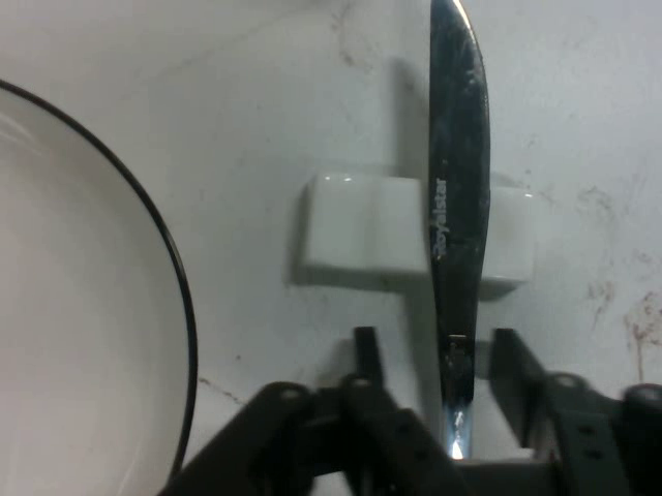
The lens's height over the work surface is 8 inches.
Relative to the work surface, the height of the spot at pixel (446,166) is 1 inch.
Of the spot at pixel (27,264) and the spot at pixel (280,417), the spot at pixel (280,417) is higher.
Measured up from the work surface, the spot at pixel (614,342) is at 0 inches.
